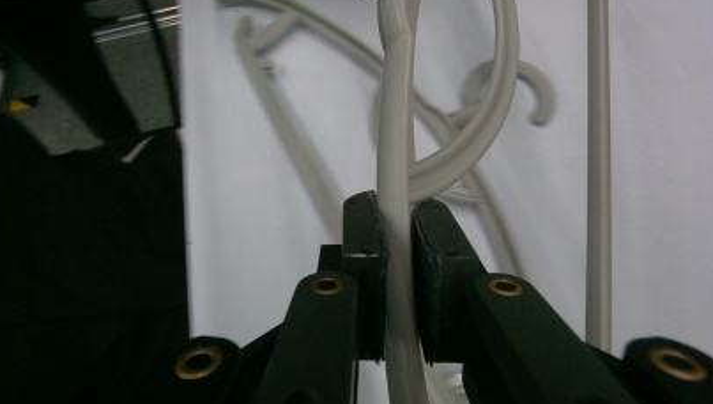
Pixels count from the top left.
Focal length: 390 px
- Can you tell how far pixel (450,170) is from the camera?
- 12.5 cm
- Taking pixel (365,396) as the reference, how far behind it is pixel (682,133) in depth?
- 5.2 cm
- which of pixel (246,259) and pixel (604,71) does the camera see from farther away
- Pixel (604,71)
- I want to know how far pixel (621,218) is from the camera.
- 23.8 cm
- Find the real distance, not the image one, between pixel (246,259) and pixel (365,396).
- 10.7 cm
